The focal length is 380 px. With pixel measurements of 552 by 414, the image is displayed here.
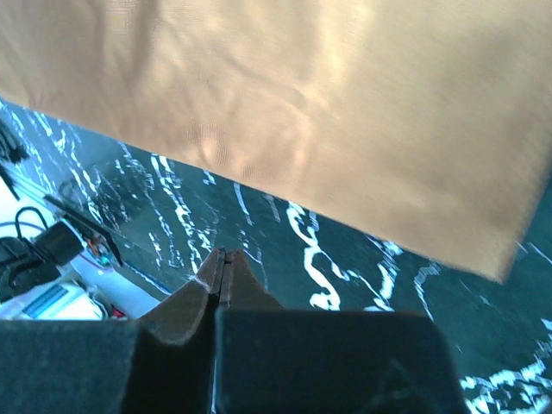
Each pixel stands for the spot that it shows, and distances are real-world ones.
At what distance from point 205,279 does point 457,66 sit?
0.107 meters

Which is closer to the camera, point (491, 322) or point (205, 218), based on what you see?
point (491, 322)

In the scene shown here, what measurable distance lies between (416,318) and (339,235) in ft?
0.605

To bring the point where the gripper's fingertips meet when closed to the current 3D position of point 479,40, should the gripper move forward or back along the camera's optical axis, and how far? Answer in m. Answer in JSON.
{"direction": "back", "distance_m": 0.027}

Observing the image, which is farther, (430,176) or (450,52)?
(430,176)

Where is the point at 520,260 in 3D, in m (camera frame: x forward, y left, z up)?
(0.160, -0.099, -0.022)

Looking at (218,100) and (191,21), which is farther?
(218,100)

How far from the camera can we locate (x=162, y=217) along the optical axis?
0.356 metres

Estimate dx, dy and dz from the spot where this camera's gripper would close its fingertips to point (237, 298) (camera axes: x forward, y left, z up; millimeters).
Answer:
(-60, -11, -3)

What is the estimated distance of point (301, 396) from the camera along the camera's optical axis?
0.029 m

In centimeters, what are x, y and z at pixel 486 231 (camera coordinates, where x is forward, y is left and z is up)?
(15.8, -8.5, -1.0)

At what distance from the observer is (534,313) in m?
0.172

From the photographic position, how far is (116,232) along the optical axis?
47.9 centimetres

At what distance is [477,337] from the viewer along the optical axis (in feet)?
0.659

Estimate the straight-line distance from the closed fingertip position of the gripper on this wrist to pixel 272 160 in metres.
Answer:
0.079

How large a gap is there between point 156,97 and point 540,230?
0.706 feet

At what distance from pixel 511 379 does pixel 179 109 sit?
240 millimetres

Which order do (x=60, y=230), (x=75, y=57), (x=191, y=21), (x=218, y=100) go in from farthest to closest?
(x=60, y=230), (x=75, y=57), (x=218, y=100), (x=191, y=21)

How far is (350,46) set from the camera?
0.146 meters

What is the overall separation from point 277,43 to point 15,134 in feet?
1.621

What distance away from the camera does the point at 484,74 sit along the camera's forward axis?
0.126 metres

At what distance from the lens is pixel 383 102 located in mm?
152

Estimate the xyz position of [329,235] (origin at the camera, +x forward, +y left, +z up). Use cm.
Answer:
(22.2, -3.1, -1.6)

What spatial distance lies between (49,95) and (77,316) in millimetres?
645

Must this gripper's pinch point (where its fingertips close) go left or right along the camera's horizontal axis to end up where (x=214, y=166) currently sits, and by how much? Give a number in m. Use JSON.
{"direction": "left", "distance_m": 0.021}

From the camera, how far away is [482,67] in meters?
0.125

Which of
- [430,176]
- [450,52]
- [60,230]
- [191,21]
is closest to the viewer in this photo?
[450,52]
